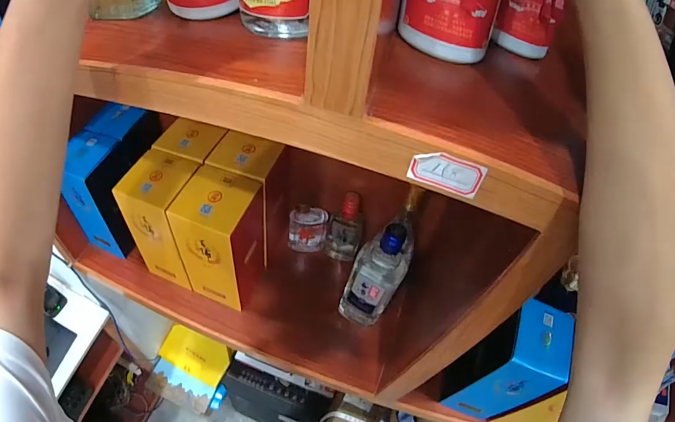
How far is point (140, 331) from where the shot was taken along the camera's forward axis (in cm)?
104.2

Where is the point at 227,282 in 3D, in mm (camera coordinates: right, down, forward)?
(-161, 107, 537)

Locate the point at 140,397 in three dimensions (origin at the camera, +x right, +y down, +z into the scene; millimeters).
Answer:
(-780, 782, 1263)

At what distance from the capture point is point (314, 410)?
1.010 m

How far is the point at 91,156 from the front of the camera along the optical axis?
494 mm

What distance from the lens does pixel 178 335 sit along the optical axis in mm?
1219

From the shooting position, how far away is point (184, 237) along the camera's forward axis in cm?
48.3

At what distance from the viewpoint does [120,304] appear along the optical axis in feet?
2.933

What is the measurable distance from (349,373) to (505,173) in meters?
0.481

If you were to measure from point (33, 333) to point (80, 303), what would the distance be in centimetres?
76.0

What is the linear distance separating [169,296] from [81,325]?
34.3cm

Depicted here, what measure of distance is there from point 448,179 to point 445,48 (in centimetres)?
11.4

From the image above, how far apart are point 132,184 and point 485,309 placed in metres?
0.464

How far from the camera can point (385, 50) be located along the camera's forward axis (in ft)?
0.869

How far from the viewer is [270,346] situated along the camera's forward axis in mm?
604

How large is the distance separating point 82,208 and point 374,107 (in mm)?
562

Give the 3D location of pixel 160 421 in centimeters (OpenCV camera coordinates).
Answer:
(-74.6, 95.7, 136.1)

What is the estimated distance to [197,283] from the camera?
587 mm
